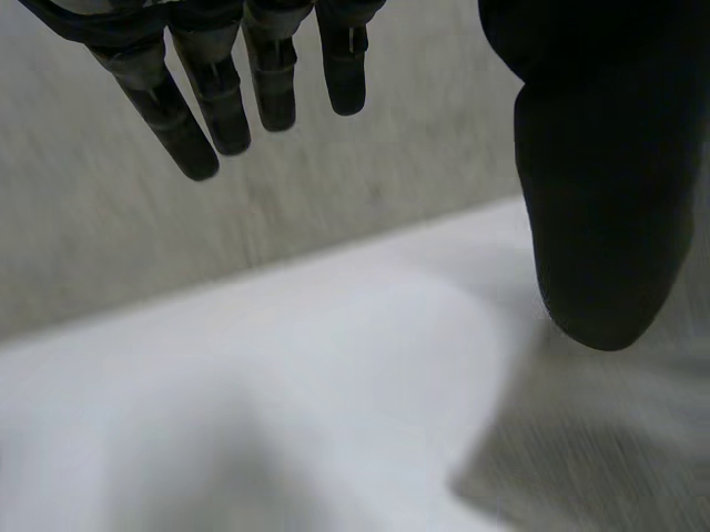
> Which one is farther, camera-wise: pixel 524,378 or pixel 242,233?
Pixel 242,233.
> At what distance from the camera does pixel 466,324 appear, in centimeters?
About 38.1 centimeters.
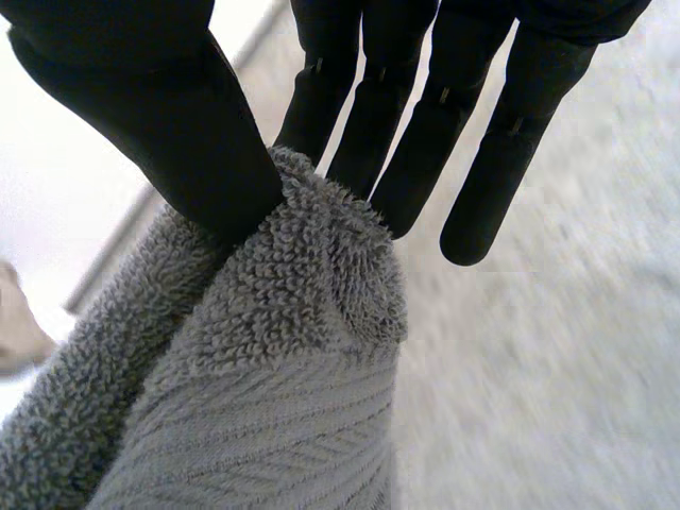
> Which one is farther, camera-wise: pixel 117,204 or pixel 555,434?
Pixel 117,204.
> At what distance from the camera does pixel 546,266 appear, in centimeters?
About 52.3 centimeters.
